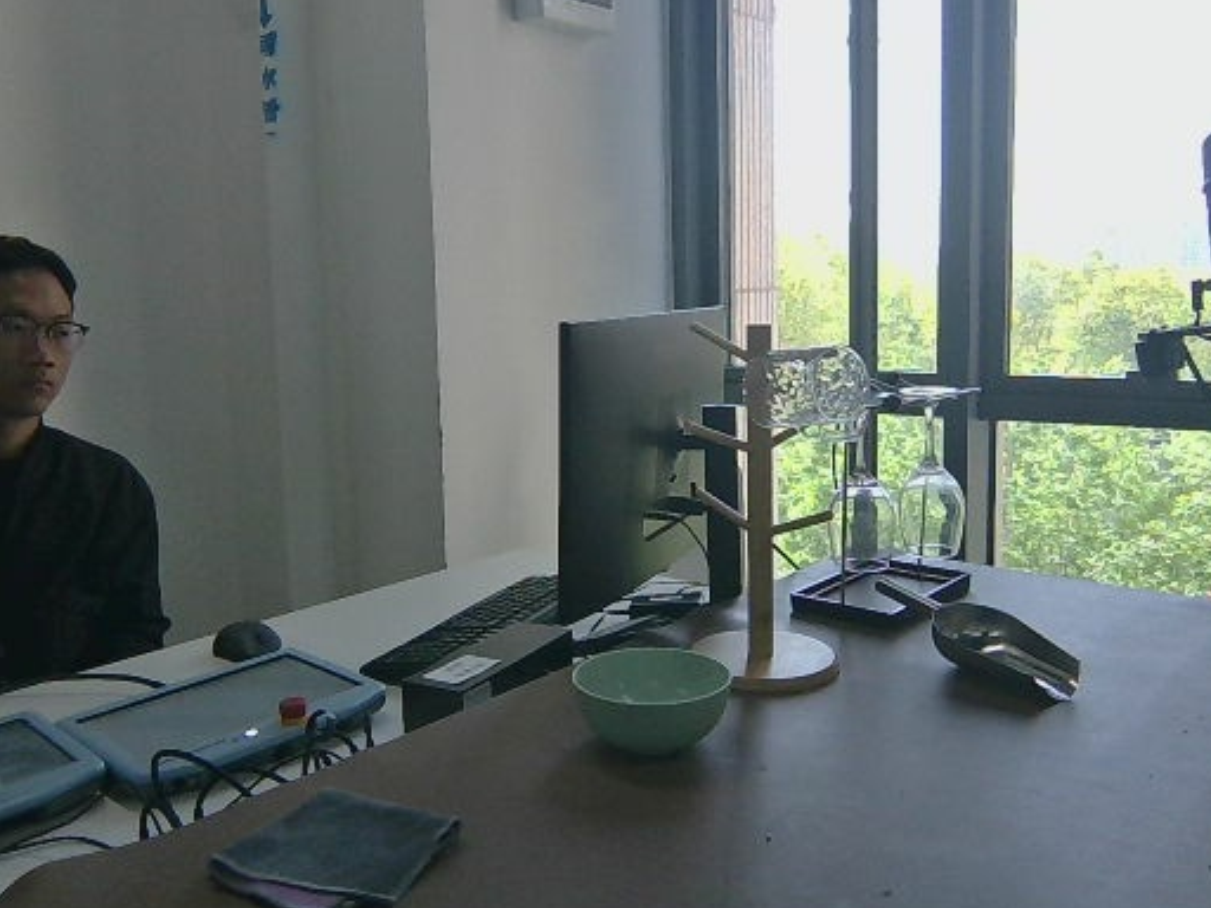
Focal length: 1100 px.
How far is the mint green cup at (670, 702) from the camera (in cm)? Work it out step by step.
Real size: about 11.9 cm
Edge pixels: (578, 702), (724, 702)
Size in pixels = 724 - 578 = 146 px
Depth = focal length * real size / size in pixels = 1100 * 11.9 / 146 = 89.7 cm
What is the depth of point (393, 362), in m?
2.698
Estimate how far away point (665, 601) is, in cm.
144.7
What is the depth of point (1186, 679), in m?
1.037
